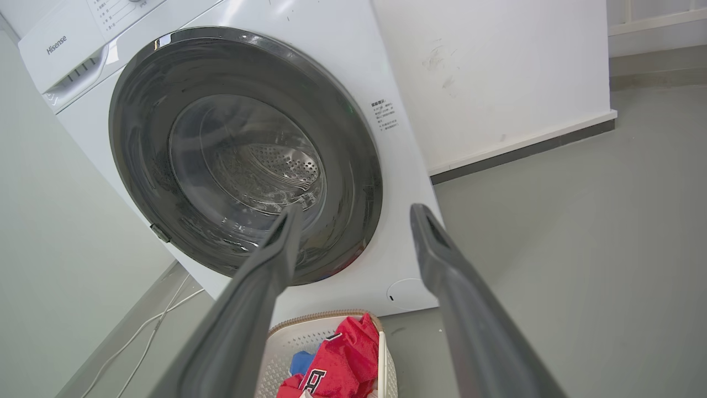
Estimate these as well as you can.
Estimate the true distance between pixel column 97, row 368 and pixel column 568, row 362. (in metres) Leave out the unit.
1.510

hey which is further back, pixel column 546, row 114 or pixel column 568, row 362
pixel column 546, row 114

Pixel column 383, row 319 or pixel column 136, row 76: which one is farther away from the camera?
pixel column 383, row 319

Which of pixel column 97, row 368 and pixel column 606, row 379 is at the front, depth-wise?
pixel column 606, row 379

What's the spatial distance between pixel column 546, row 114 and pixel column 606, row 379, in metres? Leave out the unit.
0.843

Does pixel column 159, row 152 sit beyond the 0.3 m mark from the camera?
yep

